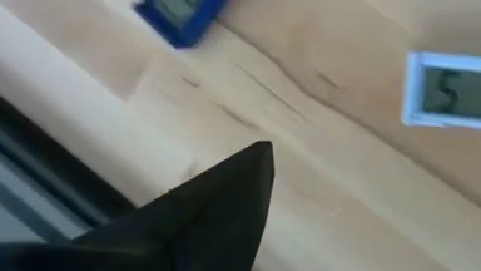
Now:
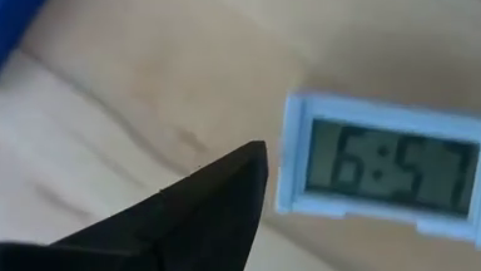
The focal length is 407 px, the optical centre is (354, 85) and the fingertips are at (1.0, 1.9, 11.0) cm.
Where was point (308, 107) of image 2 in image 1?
[420, 59]
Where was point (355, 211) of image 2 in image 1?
[450, 123]
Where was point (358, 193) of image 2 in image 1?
[453, 112]
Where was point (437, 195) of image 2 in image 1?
out of view
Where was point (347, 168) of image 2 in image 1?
[446, 96]
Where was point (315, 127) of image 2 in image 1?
[425, 71]
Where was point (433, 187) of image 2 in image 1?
out of view
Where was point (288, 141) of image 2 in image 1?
[409, 80]
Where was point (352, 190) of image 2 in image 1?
[449, 109]
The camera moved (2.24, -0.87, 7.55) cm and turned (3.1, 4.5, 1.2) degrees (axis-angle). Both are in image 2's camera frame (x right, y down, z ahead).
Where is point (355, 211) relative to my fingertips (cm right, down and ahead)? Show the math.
In image 1: (450, 123)
Lens distortion: small
Corrected for the turn = (450, 123) rotated by (-3.1, -4.5, -1.2) degrees = (418, 143)
Parallax in y = 143 - 211 = -68 px
Pixels from centre = 143 - 85 = 58 px
Depth = (focal length * move down - pixels from centre * move ahead) / parallax = (407 * (-0.87) - 58 * 7.55) / (-68) = (-354.09 - 437.9) / (-68) = -791.99 / (-68) = 11.6 cm
Right of the camera = (x - centre x) * depth / focal length = (355 - 354) * 11.6 / 407 = 0.0 cm
Down from the camera = (y - centre y) * depth / focal length = (211 - 85) * 11.6 / 407 = 3.6 cm
From the fingertips = (right, down, depth) - fingertips = (0.0, 3.6, 11.6) - (1.0, 1.9, 11.0) = (-1.0, 1.7, 0.6) cm
Between the fingers? no
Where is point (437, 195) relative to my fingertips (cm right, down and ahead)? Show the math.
In image 1: out of view, so can't triangulate
Estimated depth ≈ 11.2 cm
Right of the camera = (x - centre x) * depth / focal length = (437 - 354) * 11.2 / 407 = 2.3 cm
Down from the camera = (y - centre y) * depth / focal length = (195 - 85) * 11.2 / 407 = 3.0 cm
From the fingertips = (right, down, depth) - fingertips = (2.3, 3.0, 11.2) - (1.0, 1.9, 11.0) = (1.3, 1.1, 0.2) cm
Between the fingers? maybe
